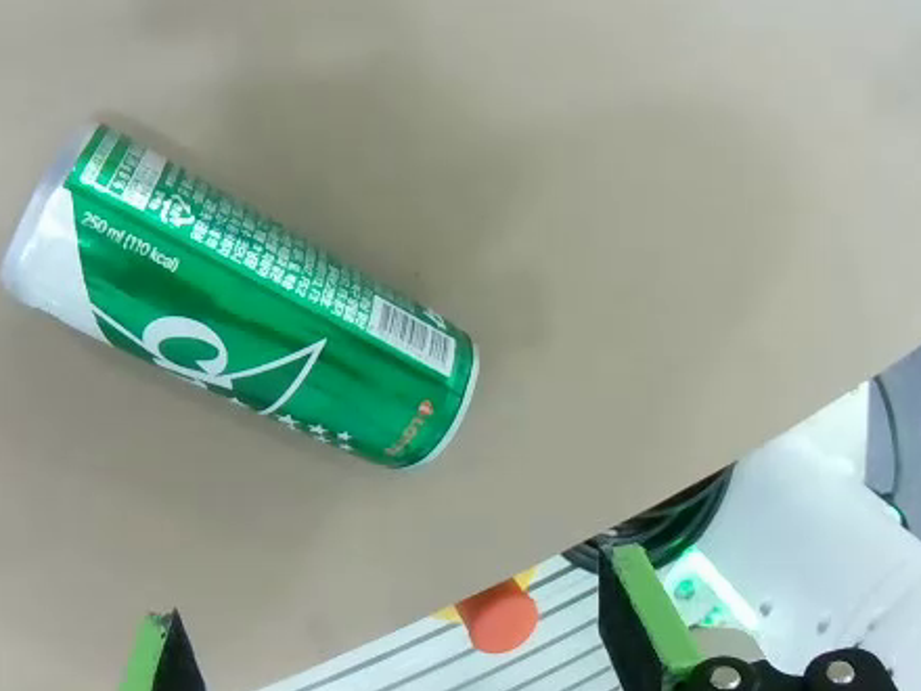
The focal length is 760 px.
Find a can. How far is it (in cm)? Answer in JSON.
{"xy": [241, 327], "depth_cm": 17.9}
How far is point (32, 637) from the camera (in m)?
0.25
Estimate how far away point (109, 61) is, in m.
0.19
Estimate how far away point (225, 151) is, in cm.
21.3
